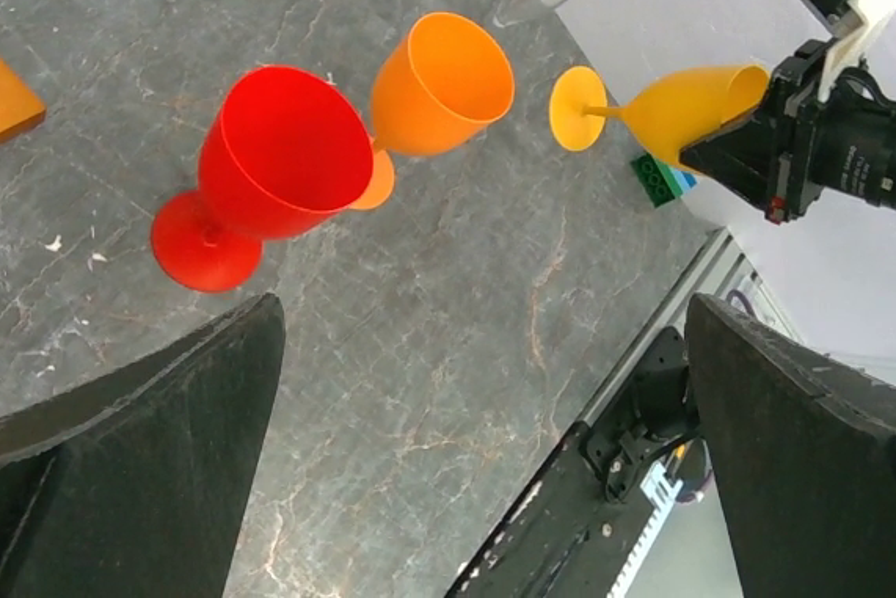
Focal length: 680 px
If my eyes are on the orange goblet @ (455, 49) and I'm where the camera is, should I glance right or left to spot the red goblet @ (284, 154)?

left

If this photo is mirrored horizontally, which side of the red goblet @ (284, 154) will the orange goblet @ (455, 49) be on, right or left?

left

